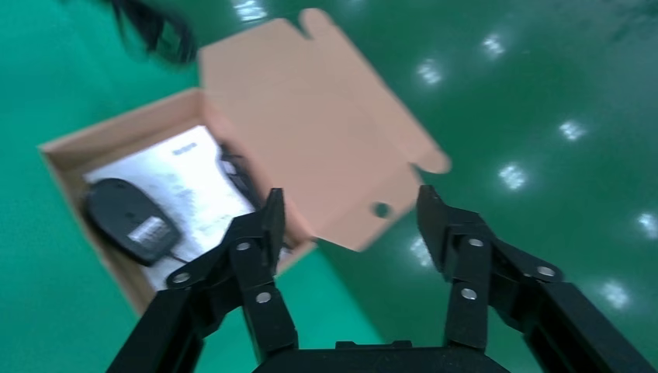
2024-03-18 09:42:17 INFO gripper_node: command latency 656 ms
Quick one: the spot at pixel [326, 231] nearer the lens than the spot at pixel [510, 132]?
Yes

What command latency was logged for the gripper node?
656 ms

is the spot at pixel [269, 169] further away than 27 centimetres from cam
Yes

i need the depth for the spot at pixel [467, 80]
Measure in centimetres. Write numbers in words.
Sixty centimetres

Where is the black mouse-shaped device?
It is inside the open cardboard box, on top of a white printed sheet.

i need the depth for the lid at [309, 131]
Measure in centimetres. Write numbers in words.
Forty-four centimetres

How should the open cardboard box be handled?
Hold it gently by its sides so that the cardboard doesn't bend and the contents don't spill out.

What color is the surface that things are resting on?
Green

